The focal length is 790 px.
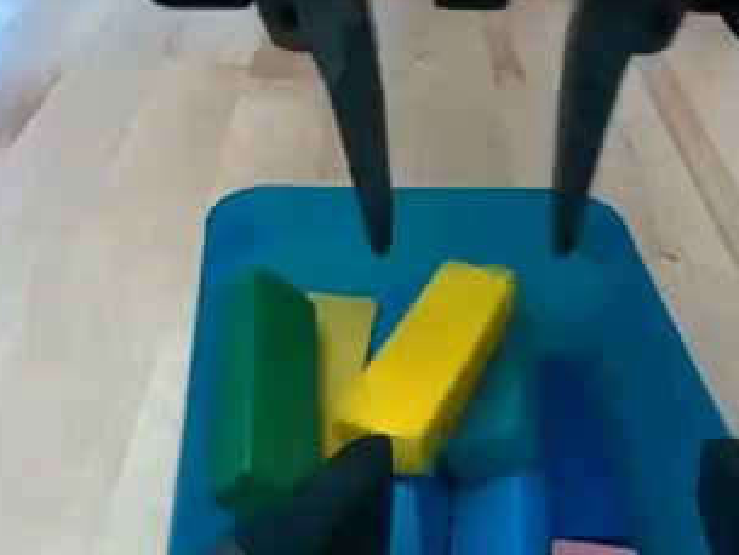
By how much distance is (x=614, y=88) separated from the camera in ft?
0.586

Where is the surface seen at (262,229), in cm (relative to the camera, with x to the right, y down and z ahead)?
(-3.2, -1.4, 24.6)

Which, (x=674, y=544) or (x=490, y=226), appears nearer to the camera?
(x=674, y=544)

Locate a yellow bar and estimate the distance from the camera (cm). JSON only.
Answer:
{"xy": [430, 357], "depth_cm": 21.9}

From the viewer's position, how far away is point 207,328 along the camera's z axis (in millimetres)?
212

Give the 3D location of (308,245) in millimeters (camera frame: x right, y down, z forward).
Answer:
(-18, -10, 254)

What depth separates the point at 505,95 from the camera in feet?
1.490

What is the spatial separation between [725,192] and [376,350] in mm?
244

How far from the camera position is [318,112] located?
42.5cm

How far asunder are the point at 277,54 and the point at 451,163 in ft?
0.471

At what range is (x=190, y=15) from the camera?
50.9 centimetres

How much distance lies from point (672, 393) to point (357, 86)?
118 millimetres

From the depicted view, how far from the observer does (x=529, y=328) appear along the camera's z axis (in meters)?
0.259

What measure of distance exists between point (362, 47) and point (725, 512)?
135 millimetres

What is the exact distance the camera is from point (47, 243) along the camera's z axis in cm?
33.0

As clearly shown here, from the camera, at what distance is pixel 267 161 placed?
38.6 cm

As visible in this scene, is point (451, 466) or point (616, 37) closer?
point (616, 37)
